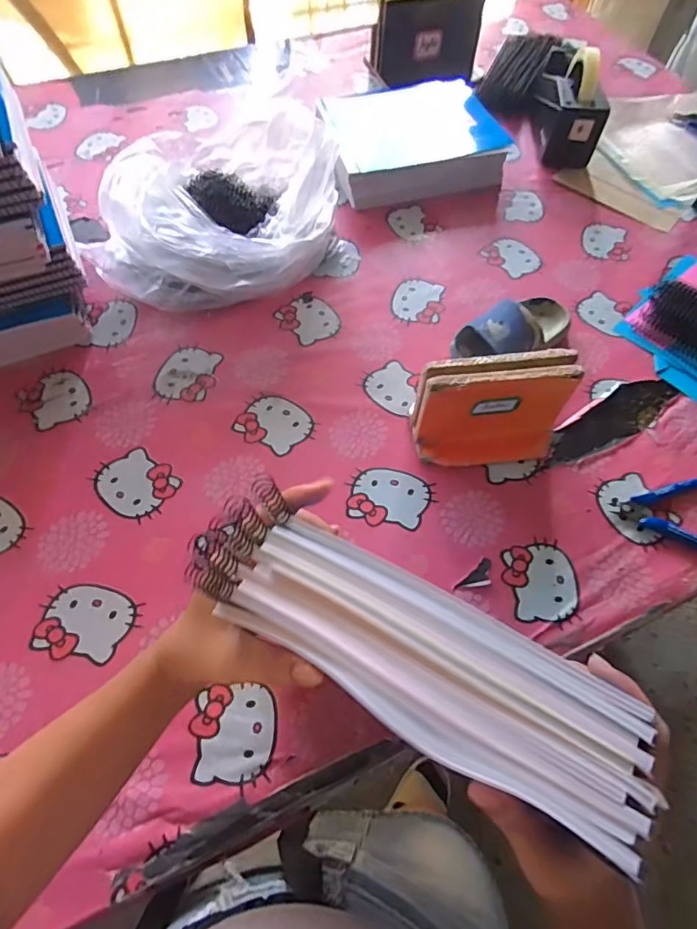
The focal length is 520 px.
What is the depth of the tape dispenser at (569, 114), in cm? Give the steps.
Endpoints: (581, 47), (557, 171)
Physical size ≈ 20.8 cm
Apparent size = √((581 - 557)² + (171 - 47)²) = 126 px
Distance from the camera = focal length · physical size / apparent size = 520 · 20.8 / 126 = 85.8 cm
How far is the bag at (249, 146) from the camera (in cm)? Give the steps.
Endpoints: (98, 202), (337, 202)
Physical size ≈ 31.6 cm
Apparent size = 337 - 98 = 239 px
Distance from the camera = focal length · physical size / apparent size = 520 · 31.6 / 239 = 68.8 cm
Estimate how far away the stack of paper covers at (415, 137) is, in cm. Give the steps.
Endpoints: (335, 169), (512, 139)
Physical size ≈ 29.2 cm
Apparent size = √((512 - 335)² + (169 - 139)²) = 180 px
Distance from the camera = focal length · physical size / apparent size = 520 · 29.2 / 180 = 84.4 cm
